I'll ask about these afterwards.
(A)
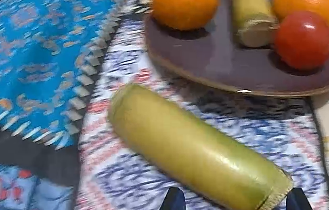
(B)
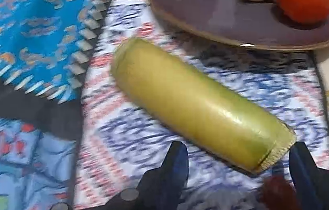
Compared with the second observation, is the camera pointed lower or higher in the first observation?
higher
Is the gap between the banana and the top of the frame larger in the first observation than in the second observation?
yes
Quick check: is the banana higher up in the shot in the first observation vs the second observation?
no
